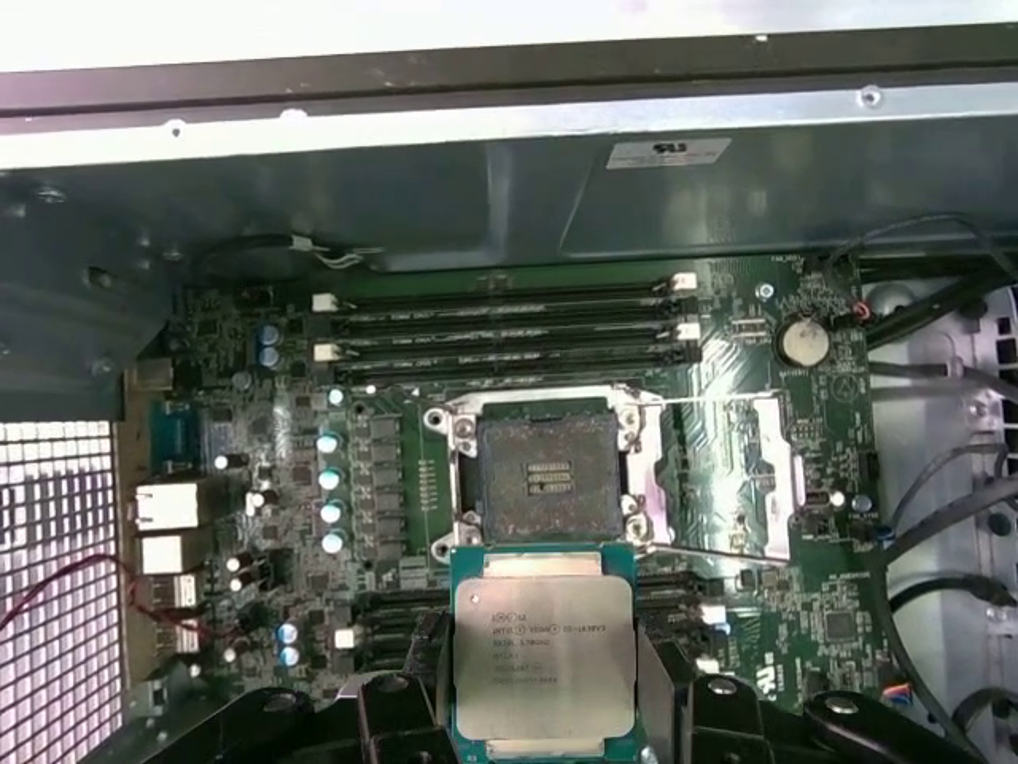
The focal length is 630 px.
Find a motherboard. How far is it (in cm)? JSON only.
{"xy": [369, 422], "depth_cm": 26.8}
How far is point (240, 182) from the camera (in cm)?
16.1
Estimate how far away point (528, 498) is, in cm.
26.7
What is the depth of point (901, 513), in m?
0.284
